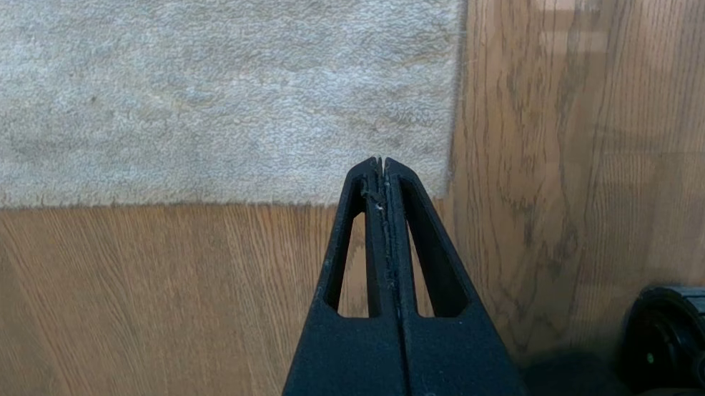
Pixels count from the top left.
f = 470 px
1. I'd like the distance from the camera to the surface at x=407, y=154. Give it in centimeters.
Around 44.2 centimeters.
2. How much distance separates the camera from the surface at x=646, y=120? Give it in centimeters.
Estimated at 44.4 centimeters.
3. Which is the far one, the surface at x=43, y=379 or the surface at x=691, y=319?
the surface at x=43, y=379
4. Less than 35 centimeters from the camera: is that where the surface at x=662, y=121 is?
no
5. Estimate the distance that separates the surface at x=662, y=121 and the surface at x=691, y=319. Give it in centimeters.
approx 18.9 centimeters
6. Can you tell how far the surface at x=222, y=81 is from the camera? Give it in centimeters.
Somewhere near 42.4 centimeters.
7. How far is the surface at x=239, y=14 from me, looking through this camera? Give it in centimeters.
The camera is 40.1 centimeters from the surface at x=239, y=14.
